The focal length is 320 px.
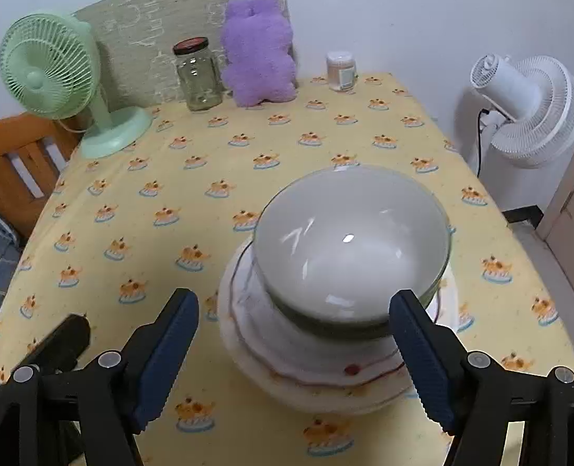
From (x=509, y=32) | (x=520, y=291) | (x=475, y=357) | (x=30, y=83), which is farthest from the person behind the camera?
(x=509, y=32)

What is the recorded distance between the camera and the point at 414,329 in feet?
0.310

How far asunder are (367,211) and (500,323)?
190 mm

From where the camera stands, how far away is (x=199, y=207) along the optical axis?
0.420 m

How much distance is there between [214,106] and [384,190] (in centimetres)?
49.3

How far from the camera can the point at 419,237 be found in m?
0.206

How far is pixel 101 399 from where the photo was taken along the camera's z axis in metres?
0.061

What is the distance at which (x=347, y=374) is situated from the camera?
21.7 cm

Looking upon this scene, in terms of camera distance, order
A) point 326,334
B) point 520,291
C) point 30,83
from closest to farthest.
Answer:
point 326,334 < point 520,291 < point 30,83

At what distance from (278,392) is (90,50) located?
530mm

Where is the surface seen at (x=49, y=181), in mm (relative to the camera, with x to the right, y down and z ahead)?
(-692, -135, 744)

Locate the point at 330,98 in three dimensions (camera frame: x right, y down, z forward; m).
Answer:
(0.083, -0.256, 0.576)

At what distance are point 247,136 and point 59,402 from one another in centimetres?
49.7

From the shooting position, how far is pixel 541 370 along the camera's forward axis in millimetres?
220

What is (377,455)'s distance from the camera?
0.685 ft

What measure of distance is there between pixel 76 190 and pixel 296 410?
1.645ft

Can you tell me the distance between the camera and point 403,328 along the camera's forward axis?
0.337 ft

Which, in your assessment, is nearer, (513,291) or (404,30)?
(513,291)

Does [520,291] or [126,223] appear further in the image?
[126,223]

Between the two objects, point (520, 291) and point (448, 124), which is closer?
point (520, 291)

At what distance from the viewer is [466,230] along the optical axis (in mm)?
344

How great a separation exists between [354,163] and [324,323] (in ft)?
1.057

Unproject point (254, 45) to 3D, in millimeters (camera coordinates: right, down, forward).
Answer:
(-60, -336, 509)
